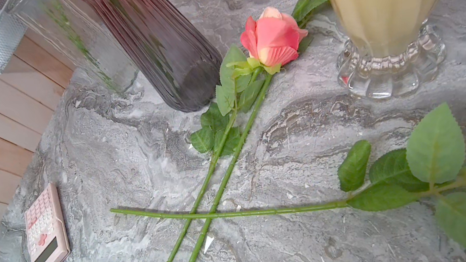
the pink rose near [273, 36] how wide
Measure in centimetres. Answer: 6.5 centimetres.
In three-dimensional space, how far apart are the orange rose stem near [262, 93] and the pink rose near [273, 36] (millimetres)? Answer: 66 millimetres.
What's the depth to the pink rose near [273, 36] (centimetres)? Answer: 29.0 centimetres.
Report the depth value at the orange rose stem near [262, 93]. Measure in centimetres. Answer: 33.6 centimetres.
